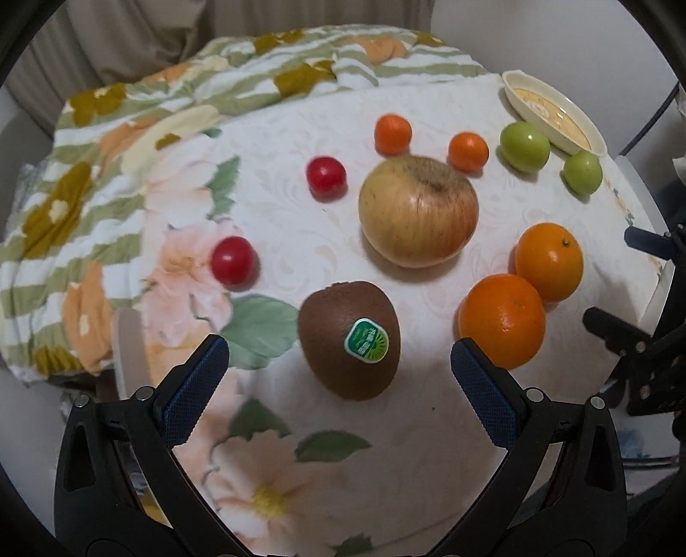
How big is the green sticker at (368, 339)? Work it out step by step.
Physical size ≈ 1.9 cm
Edge pixels: (358, 360), (377, 324)
Apparent size = √((377 − 358)² + (360 − 324)²) = 41 px
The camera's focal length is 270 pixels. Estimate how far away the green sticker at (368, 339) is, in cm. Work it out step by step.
Distance = focal length × physical size ÷ apparent size = 270 × 1.9 ÷ 41 = 12.5 cm
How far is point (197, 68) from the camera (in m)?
0.63
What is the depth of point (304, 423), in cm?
13.3
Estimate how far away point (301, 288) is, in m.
0.17
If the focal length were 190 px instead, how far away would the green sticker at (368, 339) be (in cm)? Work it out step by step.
Distance = focal length × physical size ÷ apparent size = 190 × 1.9 ÷ 41 = 8.8 cm
